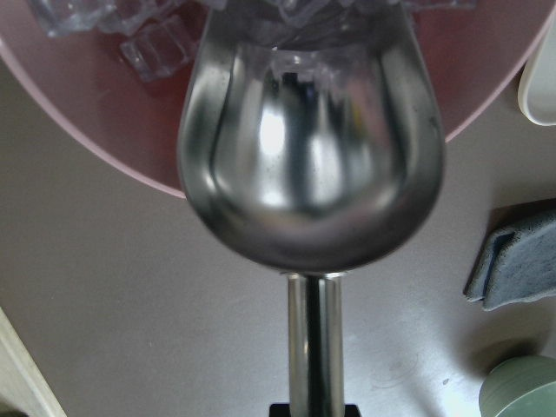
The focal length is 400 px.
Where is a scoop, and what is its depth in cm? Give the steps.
Pixel: (311, 142)
Opposite edges: (194, 207), (430, 209)
Size in pixels = √((430 - 194)² + (209 - 207)²) = 236 px
Actual size ≈ 8.8 cm
Depth = focal length · actual size / size in pixels = 400 · 8.8 / 236 = 14.9 cm
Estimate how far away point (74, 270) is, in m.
0.290
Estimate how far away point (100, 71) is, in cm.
16.9
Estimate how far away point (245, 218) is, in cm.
14.0
